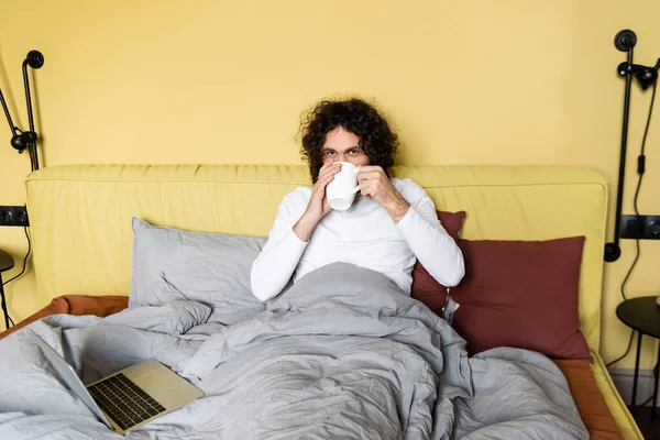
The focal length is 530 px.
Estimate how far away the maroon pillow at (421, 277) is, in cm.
159.3
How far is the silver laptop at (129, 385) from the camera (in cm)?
123.1
